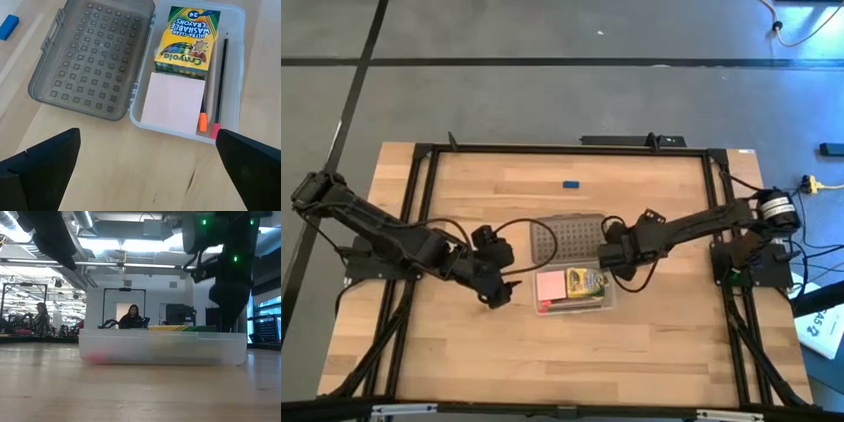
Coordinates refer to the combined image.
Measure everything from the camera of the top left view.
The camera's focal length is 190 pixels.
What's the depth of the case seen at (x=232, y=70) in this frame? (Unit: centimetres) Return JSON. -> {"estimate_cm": 28.8}
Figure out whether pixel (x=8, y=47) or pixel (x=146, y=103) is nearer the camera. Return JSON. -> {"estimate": "pixel (x=146, y=103)"}
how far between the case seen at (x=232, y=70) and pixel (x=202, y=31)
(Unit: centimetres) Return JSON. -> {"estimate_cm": 7.6}
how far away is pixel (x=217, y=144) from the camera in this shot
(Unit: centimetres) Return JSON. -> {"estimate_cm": 11.0}
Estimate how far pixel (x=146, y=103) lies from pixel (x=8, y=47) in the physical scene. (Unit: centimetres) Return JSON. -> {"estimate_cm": 26.0}
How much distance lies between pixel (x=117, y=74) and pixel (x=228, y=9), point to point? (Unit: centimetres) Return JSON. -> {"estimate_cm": 19.3}
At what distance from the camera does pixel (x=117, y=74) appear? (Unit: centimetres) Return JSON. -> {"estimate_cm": 28.4}
